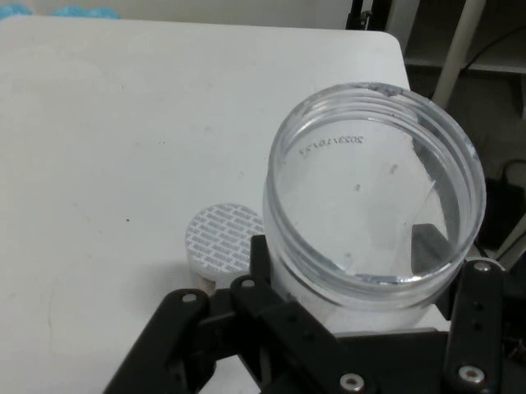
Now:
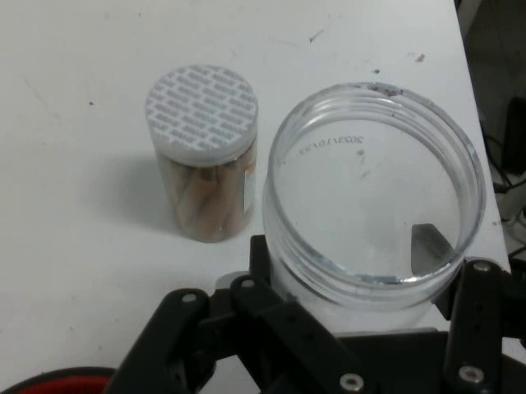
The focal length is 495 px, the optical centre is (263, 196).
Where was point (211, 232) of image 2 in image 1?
hidden
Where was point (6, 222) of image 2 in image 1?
[65, 325]
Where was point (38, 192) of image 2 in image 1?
[90, 299]
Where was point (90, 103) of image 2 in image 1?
[127, 220]
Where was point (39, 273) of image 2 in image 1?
[95, 368]
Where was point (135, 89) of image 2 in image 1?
[164, 207]
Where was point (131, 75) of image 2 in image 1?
[160, 196]
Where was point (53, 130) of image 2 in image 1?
[99, 245]
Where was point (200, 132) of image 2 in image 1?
[229, 259]
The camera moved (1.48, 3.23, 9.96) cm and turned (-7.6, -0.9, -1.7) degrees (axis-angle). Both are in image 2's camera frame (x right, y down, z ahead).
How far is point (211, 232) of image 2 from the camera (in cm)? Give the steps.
Same point in image 1: hidden, so can't triangulate
Depth by eye ≈ 35.4 cm
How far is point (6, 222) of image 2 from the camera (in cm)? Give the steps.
Same point in image 1: (65, 325)
Lens distortion: small
Corrected for the turn = (65, 325) rotated by (7.6, 0.9, 1.7) degrees = (76, 251)
Shift in x = 76 − 6 = 70 px
Pixels from centre = 76 − 263 = -187 px
Depth = (focal length × move right − pixels from centre × move ahead) ÷ shift = (495 × 1.48 − (-187) × 9.96) ÷ 70 = (732.6 − (-1862.52)) ÷ 70 = 2595.12 ÷ 70 = 37.1 cm
